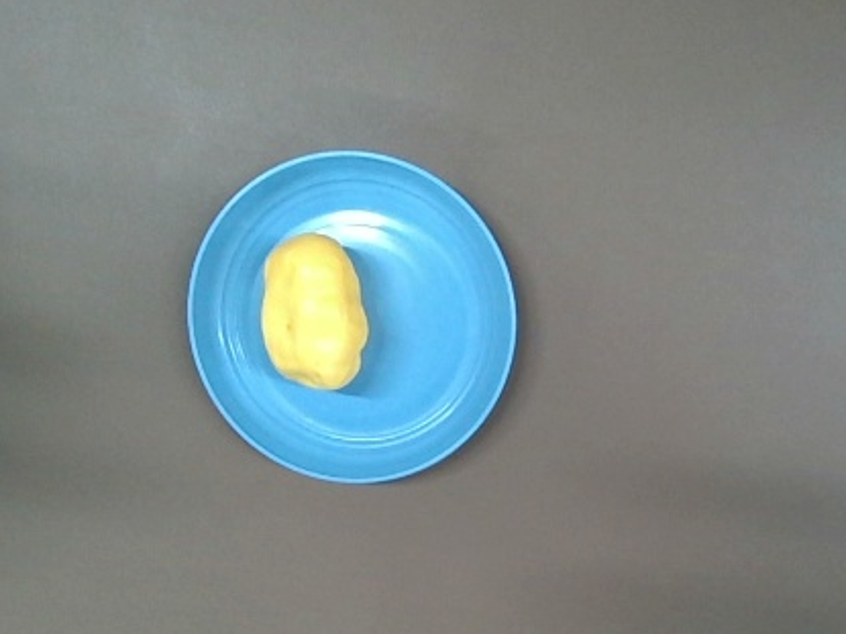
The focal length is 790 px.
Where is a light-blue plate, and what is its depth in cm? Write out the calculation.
Position in the image: (429, 261)
Opposite edges: (352, 151), (352, 482)
Size in pixels = 482 - 151 = 331 px
True size: about 19.9 cm
Distance from the camera = focal length * true size / size in pixels = 790 * 19.9 / 331 = 47.5 cm
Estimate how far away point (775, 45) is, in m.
0.457
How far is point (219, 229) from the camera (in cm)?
46.8
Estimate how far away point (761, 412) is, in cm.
50.1
